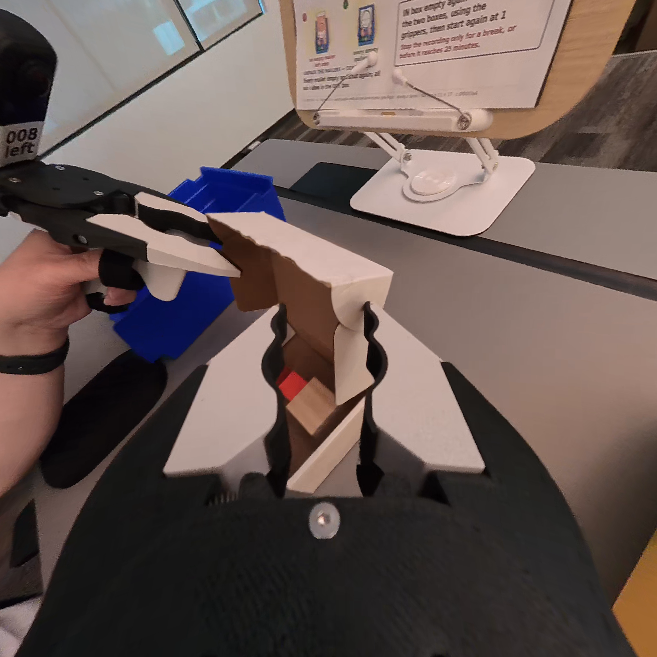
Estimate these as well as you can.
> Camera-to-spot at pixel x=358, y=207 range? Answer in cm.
44.8 cm
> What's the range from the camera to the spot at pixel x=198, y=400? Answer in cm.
7.9 cm
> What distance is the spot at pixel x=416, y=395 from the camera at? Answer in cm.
8.1 cm
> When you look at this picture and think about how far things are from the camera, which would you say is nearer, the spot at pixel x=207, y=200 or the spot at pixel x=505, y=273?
the spot at pixel x=505, y=273
